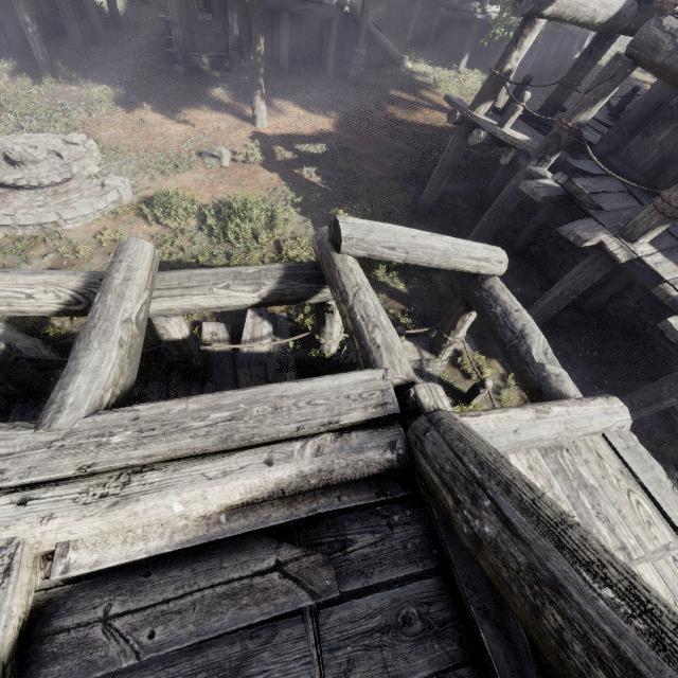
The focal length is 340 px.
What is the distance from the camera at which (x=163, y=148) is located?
35.0 ft

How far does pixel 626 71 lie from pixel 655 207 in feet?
7.28

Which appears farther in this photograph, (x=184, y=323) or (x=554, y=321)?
(x=554, y=321)

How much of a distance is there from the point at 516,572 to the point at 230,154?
12602 mm

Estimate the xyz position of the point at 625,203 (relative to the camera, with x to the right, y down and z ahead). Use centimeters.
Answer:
(543, -256, 642)

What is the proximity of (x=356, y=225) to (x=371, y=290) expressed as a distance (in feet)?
2.52

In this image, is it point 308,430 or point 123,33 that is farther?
point 123,33

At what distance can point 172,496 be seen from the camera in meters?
1.83

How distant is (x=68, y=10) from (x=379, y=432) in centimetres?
1996

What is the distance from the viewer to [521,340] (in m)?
4.22

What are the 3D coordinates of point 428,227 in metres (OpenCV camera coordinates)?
(2.61, -3.26, 9.89)

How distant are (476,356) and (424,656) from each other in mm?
5710

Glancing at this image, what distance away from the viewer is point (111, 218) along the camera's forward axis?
27.3 ft

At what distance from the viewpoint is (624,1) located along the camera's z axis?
6.77m

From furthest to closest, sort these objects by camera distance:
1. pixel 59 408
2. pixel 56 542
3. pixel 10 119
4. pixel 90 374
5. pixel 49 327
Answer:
pixel 10 119 → pixel 49 327 → pixel 90 374 → pixel 59 408 → pixel 56 542

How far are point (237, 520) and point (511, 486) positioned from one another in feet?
4.72

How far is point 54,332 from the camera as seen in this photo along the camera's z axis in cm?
616

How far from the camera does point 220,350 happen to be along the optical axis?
6.07 metres

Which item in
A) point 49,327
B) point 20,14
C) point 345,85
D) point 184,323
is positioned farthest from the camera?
point 345,85

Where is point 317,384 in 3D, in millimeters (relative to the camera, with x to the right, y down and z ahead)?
(-156, 323, 2432)

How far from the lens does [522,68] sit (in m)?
19.7

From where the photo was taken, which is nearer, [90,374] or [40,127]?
[90,374]

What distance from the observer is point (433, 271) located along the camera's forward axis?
8.54 meters
